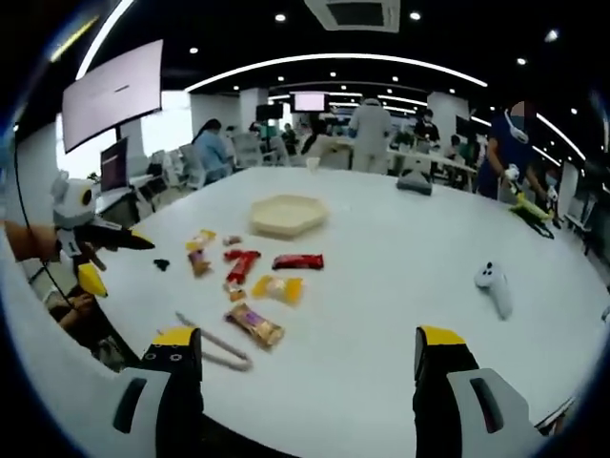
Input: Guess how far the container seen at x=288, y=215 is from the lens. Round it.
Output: 55 centimetres.
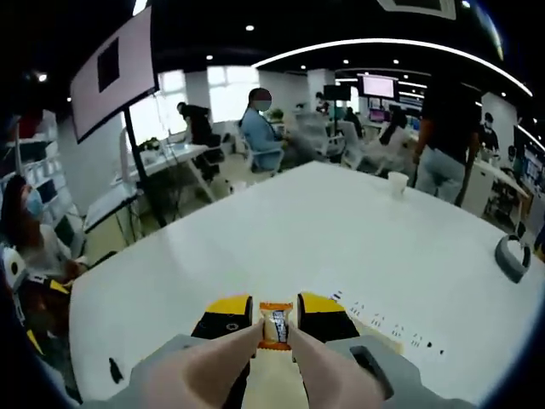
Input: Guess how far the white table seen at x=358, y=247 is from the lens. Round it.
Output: 36 centimetres.
